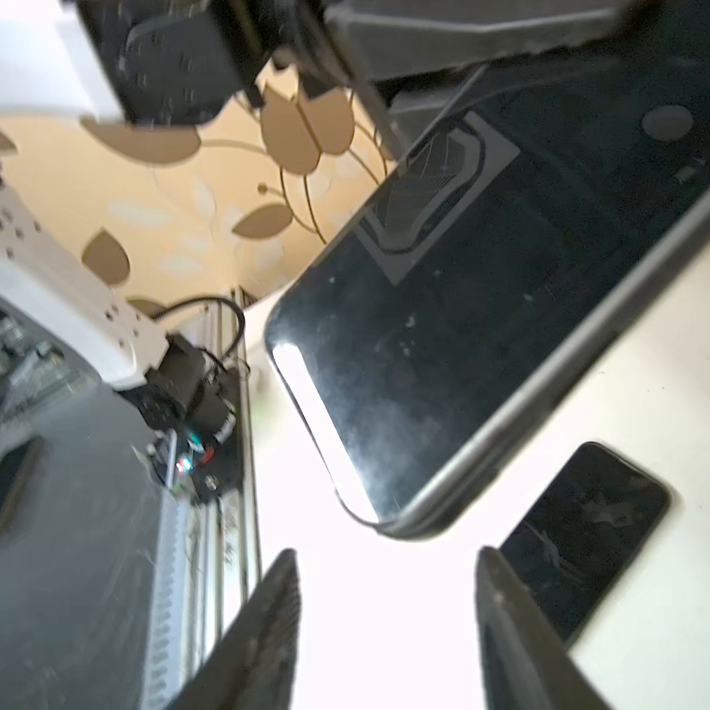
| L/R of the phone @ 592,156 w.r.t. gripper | right |
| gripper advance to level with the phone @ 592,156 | 2.8 centimeters |
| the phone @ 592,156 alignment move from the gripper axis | right by 4.3 centimeters; up by 8.3 centimeters |
